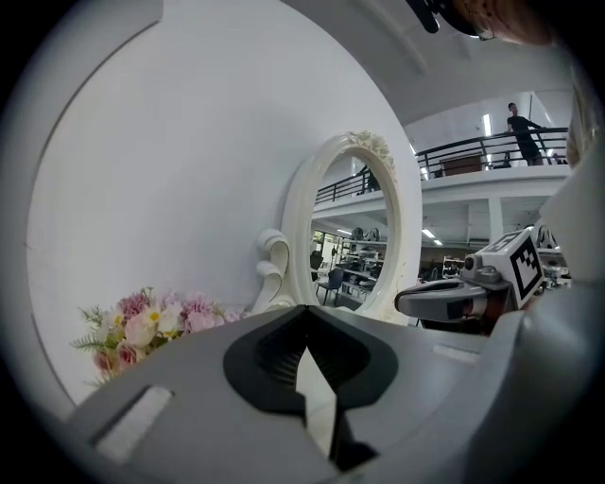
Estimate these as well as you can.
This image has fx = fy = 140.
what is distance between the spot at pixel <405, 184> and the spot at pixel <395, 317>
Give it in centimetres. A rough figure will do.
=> roughly 72 cm
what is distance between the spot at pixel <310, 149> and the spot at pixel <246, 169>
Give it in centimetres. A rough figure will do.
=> roughly 18 cm
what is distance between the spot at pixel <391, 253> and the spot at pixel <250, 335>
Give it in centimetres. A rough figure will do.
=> roughly 64 cm
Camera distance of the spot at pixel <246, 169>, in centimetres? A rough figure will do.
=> About 26 cm.
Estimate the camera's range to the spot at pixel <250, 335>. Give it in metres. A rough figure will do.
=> 0.06 m or so.
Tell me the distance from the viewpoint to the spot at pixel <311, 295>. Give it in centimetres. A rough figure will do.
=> Somewhere near 30 cm.
